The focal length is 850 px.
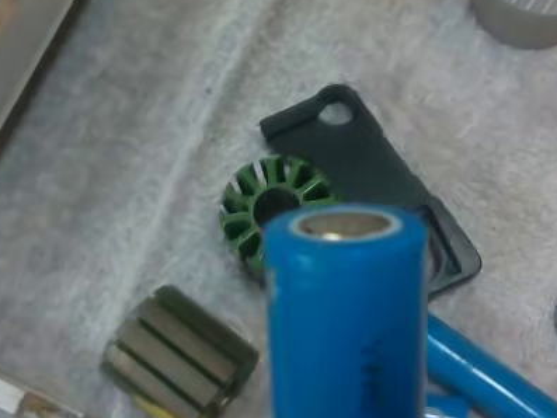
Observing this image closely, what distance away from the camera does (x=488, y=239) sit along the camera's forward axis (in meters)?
0.323

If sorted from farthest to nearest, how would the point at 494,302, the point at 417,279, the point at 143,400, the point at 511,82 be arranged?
the point at 511,82, the point at 494,302, the point at 143,400, the point at 417,279

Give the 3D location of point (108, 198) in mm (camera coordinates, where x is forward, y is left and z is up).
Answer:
(340, 67, 4)

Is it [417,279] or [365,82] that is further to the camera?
[365,82]

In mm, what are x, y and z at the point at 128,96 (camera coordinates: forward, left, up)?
(351, 60, 45)

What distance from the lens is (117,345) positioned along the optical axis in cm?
28.7

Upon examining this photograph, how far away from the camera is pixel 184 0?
361 millimetres

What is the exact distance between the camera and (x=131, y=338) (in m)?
0.286

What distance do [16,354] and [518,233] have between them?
0.643 ft

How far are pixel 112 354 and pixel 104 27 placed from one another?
14.3cm

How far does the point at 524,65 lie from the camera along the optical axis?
340 mm

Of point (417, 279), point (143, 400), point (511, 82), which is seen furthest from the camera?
point (511, 82)

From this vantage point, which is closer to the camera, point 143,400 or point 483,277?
point 143,400

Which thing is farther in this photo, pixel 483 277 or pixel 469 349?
pixel 483 277

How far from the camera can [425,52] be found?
34.6 centimetres

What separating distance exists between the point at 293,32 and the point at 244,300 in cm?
11.2

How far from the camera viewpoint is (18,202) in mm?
343

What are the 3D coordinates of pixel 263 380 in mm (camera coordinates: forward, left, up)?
(316, 6, -64)

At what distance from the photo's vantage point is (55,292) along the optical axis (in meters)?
0.332

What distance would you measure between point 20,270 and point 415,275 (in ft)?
0.921

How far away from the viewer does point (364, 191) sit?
317 millimetres

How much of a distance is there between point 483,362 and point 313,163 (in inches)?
3.78

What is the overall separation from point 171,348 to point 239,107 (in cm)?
10.9
